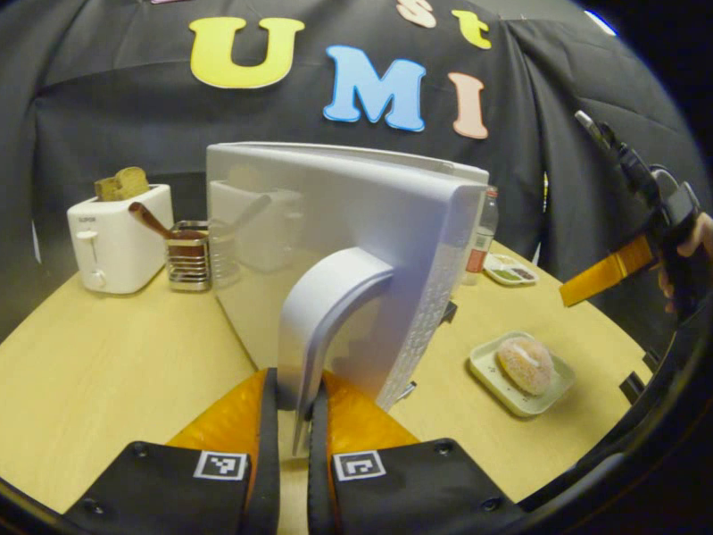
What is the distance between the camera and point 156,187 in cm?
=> 44.7
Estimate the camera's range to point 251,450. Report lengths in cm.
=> 7.1
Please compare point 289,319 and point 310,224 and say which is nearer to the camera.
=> point 289,319
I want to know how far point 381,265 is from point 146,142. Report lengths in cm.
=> 78.2
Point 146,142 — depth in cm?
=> 52.8
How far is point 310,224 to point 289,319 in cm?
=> 6.0
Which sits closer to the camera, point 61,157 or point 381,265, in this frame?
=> point 381,265
